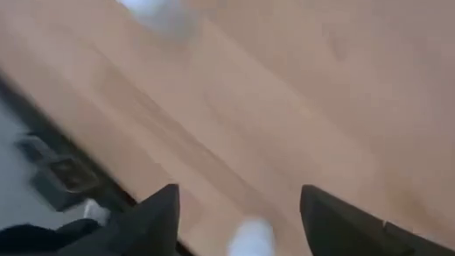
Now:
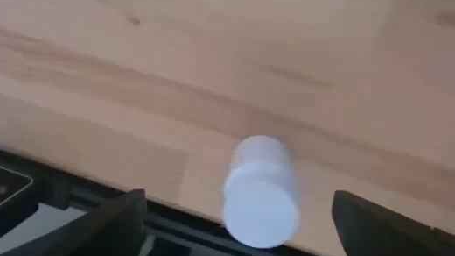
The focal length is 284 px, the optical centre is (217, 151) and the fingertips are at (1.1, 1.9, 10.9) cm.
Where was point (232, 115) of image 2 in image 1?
[246, 196]
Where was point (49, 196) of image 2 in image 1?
[99, 196]
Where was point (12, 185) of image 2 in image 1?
[84, 179]
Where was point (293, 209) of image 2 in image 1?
out of view
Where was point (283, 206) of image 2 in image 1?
out of view
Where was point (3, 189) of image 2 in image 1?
[78, 180]
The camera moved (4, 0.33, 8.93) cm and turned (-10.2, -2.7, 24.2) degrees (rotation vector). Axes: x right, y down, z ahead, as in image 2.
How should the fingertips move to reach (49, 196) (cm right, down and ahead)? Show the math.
Same point in image 1: (99, 196)
Lens distortion: small
Without the rotation = (99, 196) rotated by (10.2, 2.7, -24.2) degrees = (134, 186)
Parallax in x = 134 − 49 = 85 px
Pixels from centre = 134 − 217 = -83 px
Depth = (focal length × move right − pixels from centre × move ahead) / parallax = (284 × 4 − (-83) × 8.93) / 85 = (1136 − (-741.19)) / 85 = 1877.19 / 85 = 22.1 cm
Right of the camera ≈ -13.2 cm
Down from the camera ≈ 3.6 cm
From the fingertips = (right, down, depth) − fingertips = (-13.2, 3.6, 22.1) − (1.1, 1.9, 10.9) = (-14.3, 1.7, 11.2) cm
Between the fingers? no
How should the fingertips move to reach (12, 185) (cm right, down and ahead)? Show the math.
Same point in image 1: (84, 179)
Lens distortion: small
Without the rotation = (84, 179) rotated by (10.2, 2.7, -24.2) degrees = (114, 177)
Parallax in x = 114 − 12 = 102 px
Pixels from centre = 114 − 217 = -103 px
Depth = (focal length × move right − pixels from centre × move ahead) / parallax = (284 × 4 − (-103) × 8.93) / 102 = (1136 − (-919.79)) / 102 = 2055.79 / 102 = 20.2 cm
Right of the camera ≈ -14.8 cm
Down from the camera ≈ 2.4 cm
From the fingertips = (right, down, depth) − fingertips = (-14.8, 2.4, 20.2) − (1.1, 1.9, 10.9) = (-15.9, 0.5, 9.3) cm
Between the fingers? no
